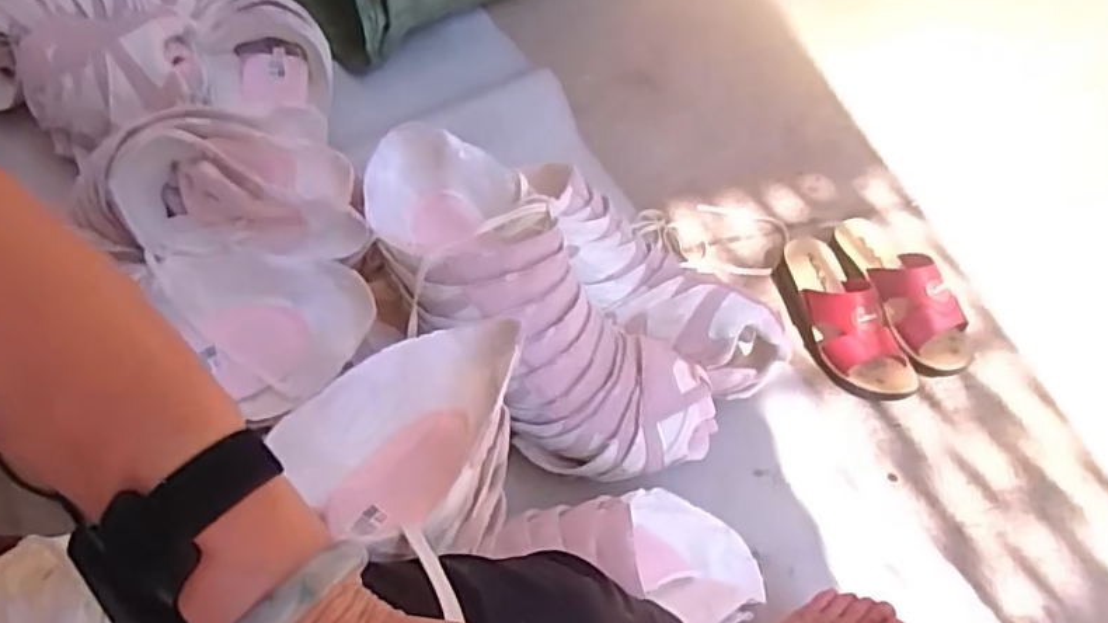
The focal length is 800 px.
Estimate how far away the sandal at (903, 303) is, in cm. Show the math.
Endpoints: (856, 217), (958, 374)
Real span ≈ 22.1 cm
Span in the image = sqrt((958 - 856)^2 + (374 - 217)^2) = 187 px
Distance = focal length * real span / span in the image = 800 * 22.1 / 187 = 94.5 cm
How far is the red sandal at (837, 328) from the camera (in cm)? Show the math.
Endpoints: (798, 235), (881, 400)
Real span ≈ 21.5 cm
Span in the image = sqrt((881 - 798)^2 + (400 - 235)^2) = 185 px
Distance = focal length * real span / span in the image = 800 * 21.5 / 185 = 93.0 cm
